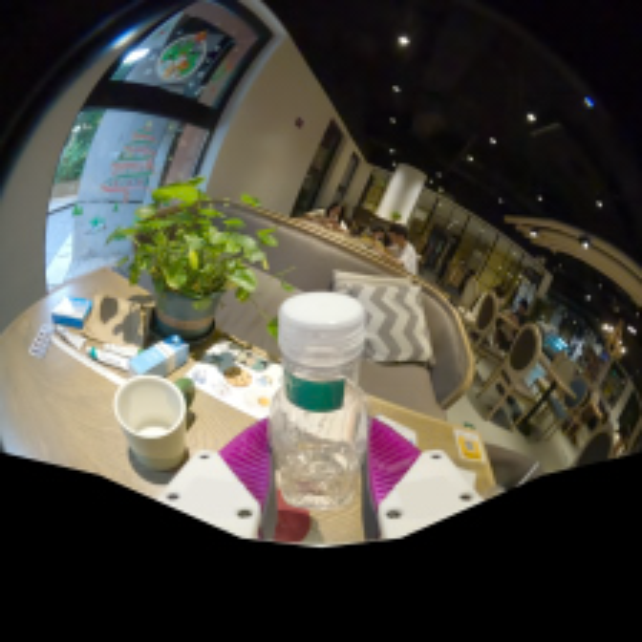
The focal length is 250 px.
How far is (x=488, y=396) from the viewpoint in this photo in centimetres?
232.9

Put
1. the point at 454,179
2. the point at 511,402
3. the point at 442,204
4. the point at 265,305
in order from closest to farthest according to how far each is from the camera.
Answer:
the point at 265,305 → the point at 511,402 → the point at 454,179 → the point at 442,204

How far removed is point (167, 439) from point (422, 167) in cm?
558.6

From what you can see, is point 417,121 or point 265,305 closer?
point 265,305

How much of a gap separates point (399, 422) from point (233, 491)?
477 mm

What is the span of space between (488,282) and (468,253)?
0.922 metres

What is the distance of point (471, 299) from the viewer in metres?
3.281

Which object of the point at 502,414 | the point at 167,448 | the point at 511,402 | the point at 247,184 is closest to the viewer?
the point at 167,448

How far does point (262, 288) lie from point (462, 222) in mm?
5837

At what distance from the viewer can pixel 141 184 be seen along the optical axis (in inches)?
40.01

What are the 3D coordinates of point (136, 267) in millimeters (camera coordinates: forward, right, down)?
(339, -322, -91)

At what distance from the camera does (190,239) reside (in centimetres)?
33.7

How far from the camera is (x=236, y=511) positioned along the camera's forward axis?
0.062 m

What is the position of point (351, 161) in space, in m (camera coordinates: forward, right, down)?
(4.835, 0.669, -3.584)

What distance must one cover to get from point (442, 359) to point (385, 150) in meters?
5.314

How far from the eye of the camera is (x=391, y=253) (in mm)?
2578

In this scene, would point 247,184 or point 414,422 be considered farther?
point 247,184

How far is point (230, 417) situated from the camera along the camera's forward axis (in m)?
0.347

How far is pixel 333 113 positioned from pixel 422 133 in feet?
5.353

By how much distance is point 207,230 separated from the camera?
0.356 meters

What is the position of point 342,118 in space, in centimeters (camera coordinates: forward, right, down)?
(293.2, 32.6, -312.9)

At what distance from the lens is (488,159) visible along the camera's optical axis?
2612 mm

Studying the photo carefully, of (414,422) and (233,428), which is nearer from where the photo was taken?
(233,428)
